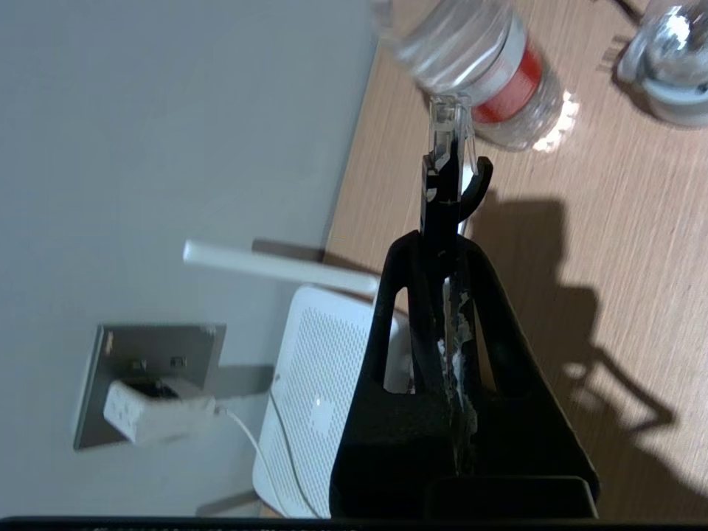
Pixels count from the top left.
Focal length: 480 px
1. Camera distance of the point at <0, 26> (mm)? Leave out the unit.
258
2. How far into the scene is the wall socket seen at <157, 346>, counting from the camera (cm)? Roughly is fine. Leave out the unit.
35
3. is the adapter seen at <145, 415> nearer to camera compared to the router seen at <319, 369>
Yes
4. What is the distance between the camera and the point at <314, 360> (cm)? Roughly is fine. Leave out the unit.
44
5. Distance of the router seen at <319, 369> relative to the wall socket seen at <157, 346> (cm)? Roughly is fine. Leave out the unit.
14
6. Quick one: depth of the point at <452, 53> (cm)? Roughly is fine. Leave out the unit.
24
